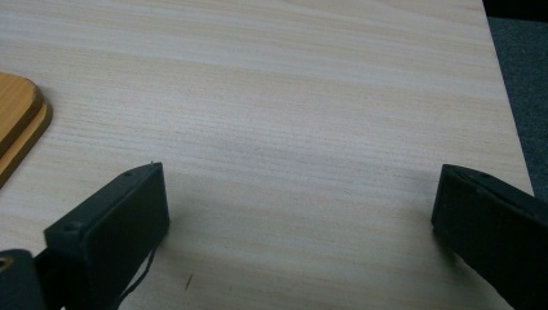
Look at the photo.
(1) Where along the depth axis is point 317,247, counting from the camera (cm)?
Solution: 9.5
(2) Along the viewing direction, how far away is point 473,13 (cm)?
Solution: 15.0
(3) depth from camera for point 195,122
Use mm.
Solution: 118
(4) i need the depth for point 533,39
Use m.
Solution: 0.943
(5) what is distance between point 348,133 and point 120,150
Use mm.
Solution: 92
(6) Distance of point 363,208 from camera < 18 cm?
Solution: yes
